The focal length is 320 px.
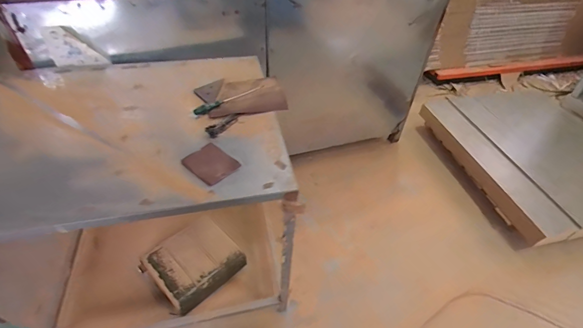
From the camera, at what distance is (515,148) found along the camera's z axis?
2.222m

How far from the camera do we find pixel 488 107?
249.4 cm

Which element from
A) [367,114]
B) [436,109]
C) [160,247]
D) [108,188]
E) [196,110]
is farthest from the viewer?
[436,109]

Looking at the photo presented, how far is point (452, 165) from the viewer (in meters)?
2.230

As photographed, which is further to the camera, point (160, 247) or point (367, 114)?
point (367, 114)

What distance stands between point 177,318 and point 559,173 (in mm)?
2357

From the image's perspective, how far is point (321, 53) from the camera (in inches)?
66.98

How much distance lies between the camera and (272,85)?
3.999 ft

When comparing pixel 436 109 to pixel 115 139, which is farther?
pixel 436 109

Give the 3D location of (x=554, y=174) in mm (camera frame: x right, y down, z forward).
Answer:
(1659, 65, 2025)

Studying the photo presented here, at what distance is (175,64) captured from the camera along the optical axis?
137.2cm

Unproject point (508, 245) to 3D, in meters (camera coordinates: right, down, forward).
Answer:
(1.214, 0.458, 1.797)

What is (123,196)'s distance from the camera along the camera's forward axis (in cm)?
85.3

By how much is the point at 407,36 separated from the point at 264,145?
1198mm

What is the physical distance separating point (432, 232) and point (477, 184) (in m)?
0.516

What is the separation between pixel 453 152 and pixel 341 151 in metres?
0.819

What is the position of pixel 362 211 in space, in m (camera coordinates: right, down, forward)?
(0.442, 0.298, 2.004)

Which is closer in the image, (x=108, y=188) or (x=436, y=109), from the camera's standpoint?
(x=108, y=188)

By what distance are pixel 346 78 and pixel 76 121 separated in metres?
1.346

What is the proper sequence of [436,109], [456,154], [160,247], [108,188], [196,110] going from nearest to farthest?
1. [108,188]
2. [196,110]
3. [160,247]
4. [456,154]
5. [436,109]

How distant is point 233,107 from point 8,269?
1291 millimetres

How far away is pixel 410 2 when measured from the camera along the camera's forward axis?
5.218 ft

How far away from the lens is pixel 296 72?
1.718 metres
